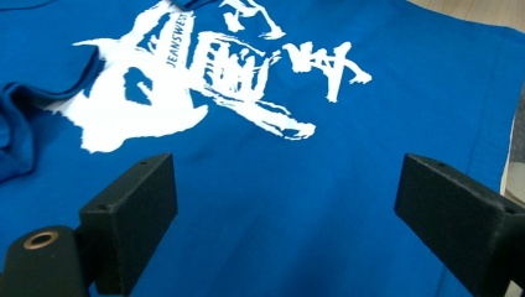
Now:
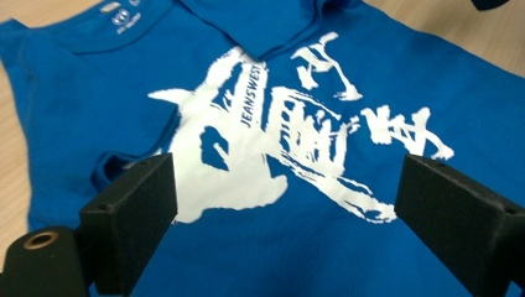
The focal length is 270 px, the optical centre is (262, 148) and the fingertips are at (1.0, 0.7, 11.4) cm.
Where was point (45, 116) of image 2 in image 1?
out of view
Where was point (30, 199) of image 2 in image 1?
out of view
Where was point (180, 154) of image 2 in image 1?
[103, 92]
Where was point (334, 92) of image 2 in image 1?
[260, 32]
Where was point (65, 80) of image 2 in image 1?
out of view
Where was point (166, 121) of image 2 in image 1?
[87, 62]
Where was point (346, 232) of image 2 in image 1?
[264, 149]
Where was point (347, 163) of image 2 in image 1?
[266, 90]
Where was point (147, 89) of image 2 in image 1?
[72, 39]
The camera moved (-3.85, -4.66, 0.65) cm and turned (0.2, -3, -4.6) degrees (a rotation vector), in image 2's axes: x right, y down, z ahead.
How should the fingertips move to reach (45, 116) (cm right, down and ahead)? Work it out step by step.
Same point in image 1: out of view, so can't triangulate
Estimated depth ≈ 16.8 cm
Right of the camera ≈ -13.7 cm
Down from the camera ≈ -2.0 cm
From the fingertips = (right, down, depth) − fingertips = (-13.7, -2.0, 16.8) − (1.0, 0.7, 11.4) = (-14.7, -2.7, 5.4) cm
Between the fingers? no
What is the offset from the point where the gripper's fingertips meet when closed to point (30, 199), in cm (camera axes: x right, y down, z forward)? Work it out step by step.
Same point in image 1: out of view, so can't triangulate
Estimated depth ≈ 14.5 cm
Right of the camera ≈ -12.6 cm
Down from the camera ≈ 2.8 cm
From the fingertips = (right, down, depth) − fingertips = (-12.6, 2.8, 14.5) − (1.0, 0.7, 11.4) = (-13.6, 2.1, 3.1) cm
Between the fingers? no
